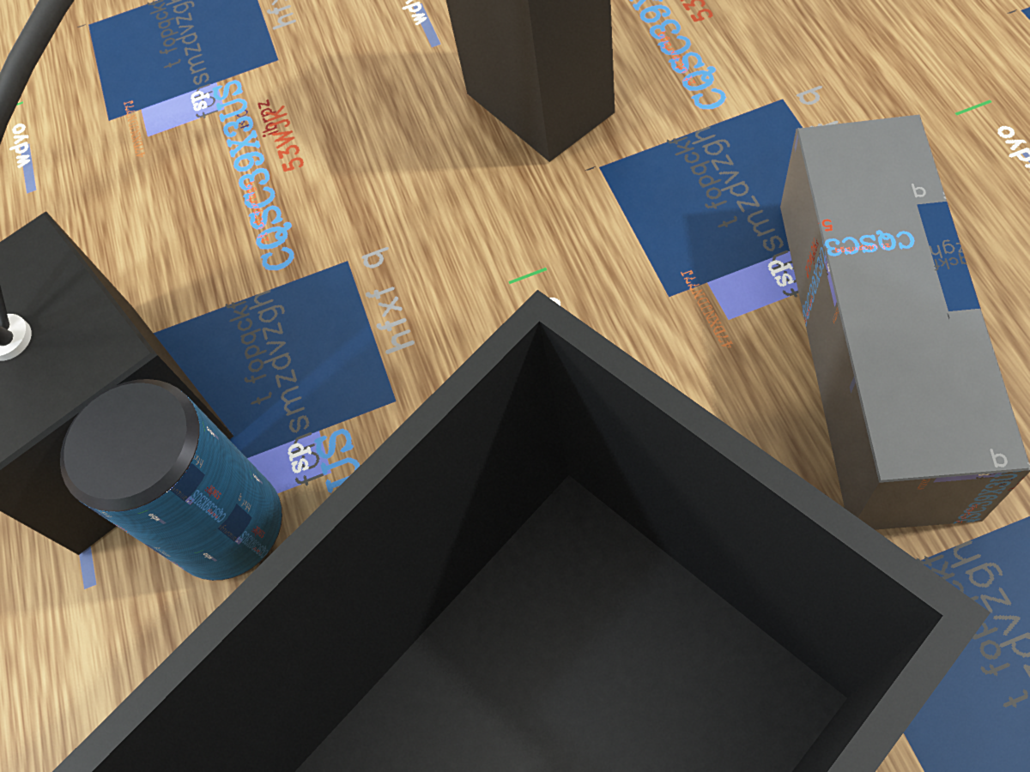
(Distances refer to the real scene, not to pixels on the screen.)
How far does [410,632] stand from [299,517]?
10.2 centimetres

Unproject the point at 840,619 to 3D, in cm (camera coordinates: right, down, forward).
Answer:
(13.1, 9.4, 38.5)

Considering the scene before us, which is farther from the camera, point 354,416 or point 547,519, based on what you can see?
point 354,416

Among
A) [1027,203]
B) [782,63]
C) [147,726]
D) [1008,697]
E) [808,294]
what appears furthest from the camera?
[782,63]

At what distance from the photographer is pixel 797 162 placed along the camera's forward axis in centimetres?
53.7

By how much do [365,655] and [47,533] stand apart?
7.70 inches

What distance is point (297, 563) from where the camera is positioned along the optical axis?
1.140 ft

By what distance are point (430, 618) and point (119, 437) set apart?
0.177m

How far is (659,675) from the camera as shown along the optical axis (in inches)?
18.71

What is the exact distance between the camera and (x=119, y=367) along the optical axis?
47.5cm

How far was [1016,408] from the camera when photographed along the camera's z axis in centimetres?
51.9

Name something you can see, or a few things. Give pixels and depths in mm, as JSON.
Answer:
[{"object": "box", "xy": [896, 329], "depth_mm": 468}]

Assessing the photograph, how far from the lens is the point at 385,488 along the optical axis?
0.365m

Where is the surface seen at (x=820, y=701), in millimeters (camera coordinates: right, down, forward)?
(148, 152, 461)

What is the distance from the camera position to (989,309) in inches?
21.55

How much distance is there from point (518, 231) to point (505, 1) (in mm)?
140

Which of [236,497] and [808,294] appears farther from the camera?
[808,294]

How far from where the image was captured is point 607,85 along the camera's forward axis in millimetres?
617
